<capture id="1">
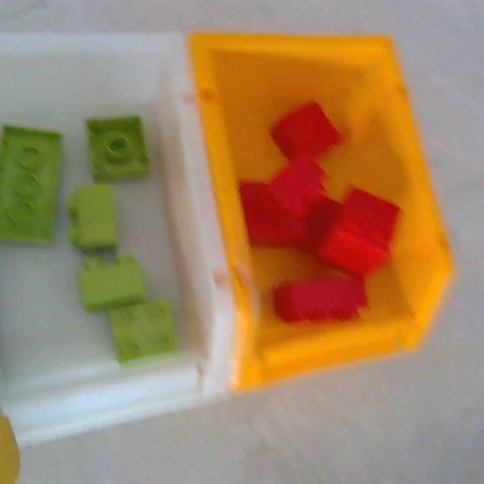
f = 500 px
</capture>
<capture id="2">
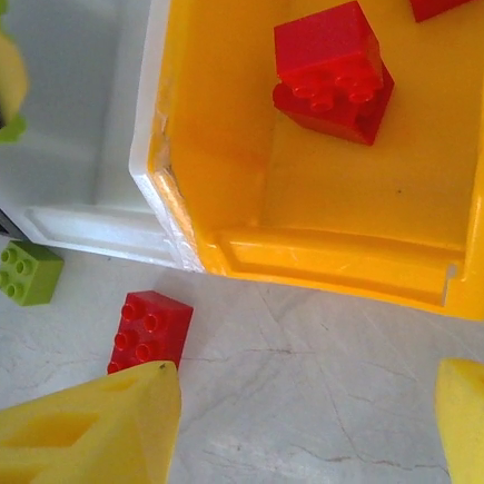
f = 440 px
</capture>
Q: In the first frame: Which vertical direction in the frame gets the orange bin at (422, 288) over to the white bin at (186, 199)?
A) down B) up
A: B
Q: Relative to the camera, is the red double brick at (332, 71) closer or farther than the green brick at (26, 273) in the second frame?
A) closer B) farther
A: A
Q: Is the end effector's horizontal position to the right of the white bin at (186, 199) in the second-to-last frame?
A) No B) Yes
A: B
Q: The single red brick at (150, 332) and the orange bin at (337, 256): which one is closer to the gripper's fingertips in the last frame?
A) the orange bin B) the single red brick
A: A
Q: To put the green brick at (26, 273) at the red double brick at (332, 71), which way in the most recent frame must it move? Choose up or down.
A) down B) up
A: B
